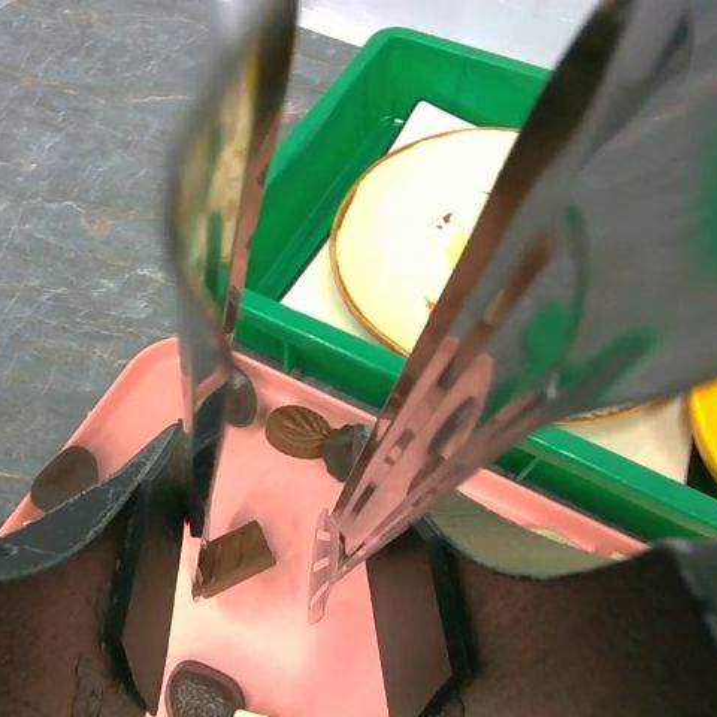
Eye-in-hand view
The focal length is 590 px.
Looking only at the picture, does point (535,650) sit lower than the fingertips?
yes
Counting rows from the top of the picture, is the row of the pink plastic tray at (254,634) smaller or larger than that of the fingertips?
larger
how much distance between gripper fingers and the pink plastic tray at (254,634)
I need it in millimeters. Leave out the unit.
142
